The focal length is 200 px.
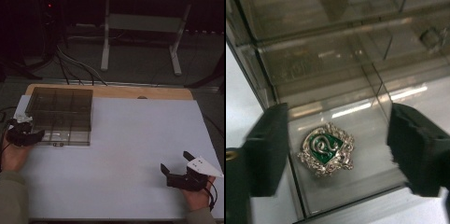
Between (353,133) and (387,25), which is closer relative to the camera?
(387,25)

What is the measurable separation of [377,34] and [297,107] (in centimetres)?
8.0

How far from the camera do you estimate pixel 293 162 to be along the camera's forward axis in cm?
13.7

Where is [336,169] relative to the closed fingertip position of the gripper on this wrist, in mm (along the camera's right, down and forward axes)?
(-1, 31, 21)

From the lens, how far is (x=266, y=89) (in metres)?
0.119

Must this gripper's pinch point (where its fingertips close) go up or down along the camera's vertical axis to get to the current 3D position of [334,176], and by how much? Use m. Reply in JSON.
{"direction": "down", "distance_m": 0.036}

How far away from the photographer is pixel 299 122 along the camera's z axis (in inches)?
5.92

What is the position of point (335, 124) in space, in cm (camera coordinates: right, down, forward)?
(-0.2, 0.9, 15.1)

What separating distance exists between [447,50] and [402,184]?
125 mm

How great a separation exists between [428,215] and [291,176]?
0.291 feet

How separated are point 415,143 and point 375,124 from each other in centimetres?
7.4

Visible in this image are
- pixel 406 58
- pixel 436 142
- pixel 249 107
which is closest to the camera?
pixel 436 142

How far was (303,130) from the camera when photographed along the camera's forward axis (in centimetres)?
14.8

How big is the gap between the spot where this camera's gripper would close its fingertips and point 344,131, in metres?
0.035

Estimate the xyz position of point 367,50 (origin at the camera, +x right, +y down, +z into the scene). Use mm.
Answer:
(17, -35, 118)

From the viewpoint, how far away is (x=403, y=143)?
0.294ft

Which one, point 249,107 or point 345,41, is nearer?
point 345,41

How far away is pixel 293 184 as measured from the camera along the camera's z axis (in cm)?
13.1

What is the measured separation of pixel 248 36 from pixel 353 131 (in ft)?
0.310

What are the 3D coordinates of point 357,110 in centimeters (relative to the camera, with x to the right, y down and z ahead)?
(1.5, -0.1, 15.8)

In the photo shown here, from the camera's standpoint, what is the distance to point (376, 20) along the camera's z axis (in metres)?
0.101

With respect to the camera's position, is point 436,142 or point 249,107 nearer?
point 436,142

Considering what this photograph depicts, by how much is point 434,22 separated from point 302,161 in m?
0.116

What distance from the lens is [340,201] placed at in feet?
0.421

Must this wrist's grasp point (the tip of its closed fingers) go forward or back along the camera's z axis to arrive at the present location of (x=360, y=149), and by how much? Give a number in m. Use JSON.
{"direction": "forward", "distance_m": 0.031}

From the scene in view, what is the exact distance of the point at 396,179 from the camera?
137mm

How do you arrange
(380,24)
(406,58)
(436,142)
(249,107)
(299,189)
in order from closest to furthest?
(436,142) < (380,24) < (299,189) < (249,107) < (406,58)
